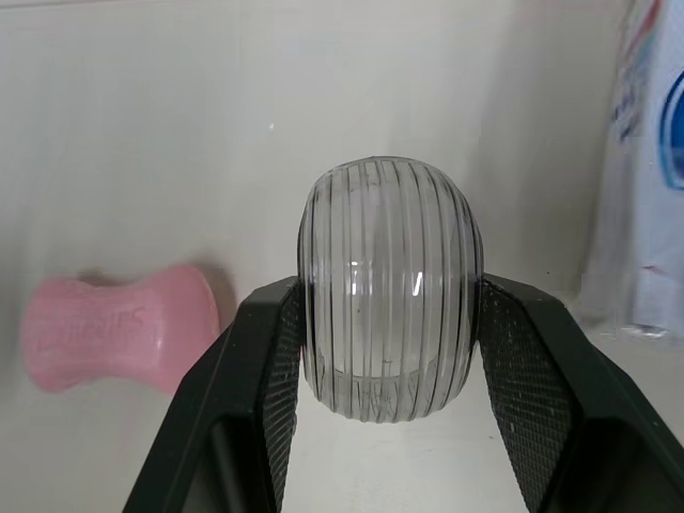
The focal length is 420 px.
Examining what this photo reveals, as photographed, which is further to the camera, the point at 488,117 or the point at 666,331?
the point at 488,117

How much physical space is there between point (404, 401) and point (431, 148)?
0.269 ft

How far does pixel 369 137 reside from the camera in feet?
0.47

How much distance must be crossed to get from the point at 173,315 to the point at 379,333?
0.265ft

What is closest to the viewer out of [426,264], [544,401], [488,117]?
[544,401]

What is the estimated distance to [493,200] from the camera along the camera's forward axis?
0.409 ft

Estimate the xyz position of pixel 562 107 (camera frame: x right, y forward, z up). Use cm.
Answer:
(6.6, 12.4, 4.5)

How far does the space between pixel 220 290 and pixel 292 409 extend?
8.2 centimetres

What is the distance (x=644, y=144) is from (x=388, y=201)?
0.06 metres

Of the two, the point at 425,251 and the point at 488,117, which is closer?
the point at 425,251

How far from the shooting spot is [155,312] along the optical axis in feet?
0.46

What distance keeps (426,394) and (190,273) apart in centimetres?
9.4

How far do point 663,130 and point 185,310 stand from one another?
140 millimetres

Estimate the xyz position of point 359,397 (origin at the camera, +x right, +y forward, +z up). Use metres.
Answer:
(0.004, 0.094, -0.031)

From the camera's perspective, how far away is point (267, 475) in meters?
0.06

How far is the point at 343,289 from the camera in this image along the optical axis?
88 mm

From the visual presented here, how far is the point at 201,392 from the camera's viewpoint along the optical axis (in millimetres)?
63

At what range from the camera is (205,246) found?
0.16 metres

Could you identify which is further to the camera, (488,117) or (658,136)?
(488,117)

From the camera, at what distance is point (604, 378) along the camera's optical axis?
61mm

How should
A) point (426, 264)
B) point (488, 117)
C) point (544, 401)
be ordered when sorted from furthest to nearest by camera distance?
point (488, 117), point (426, 264), point (544, 401)

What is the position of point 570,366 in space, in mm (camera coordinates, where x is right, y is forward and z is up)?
(34, 61, -16)

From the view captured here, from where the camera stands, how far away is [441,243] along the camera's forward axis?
8.9 cm
